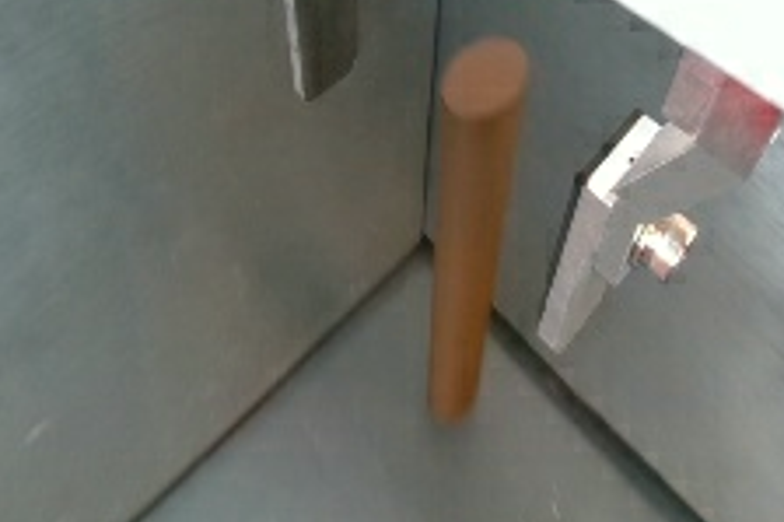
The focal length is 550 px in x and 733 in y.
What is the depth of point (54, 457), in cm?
24.0
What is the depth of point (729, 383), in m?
0.243
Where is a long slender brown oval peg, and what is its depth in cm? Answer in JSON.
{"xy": [484, 89], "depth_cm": 17.2}
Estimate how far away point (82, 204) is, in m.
0.242
